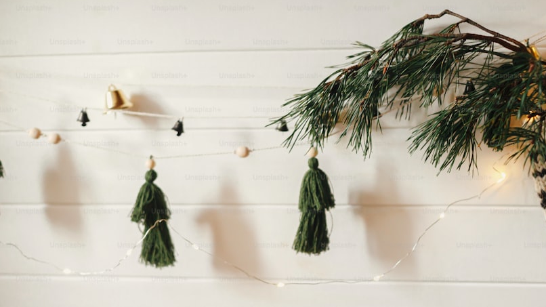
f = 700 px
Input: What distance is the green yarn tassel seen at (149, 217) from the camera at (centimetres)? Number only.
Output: 81.0
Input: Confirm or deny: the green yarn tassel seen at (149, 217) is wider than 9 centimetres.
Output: No
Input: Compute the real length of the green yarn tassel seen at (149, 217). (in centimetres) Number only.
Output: 11.1
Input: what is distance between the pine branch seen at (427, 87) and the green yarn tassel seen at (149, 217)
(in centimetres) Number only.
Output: 35.0
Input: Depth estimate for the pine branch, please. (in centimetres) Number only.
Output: 75.9
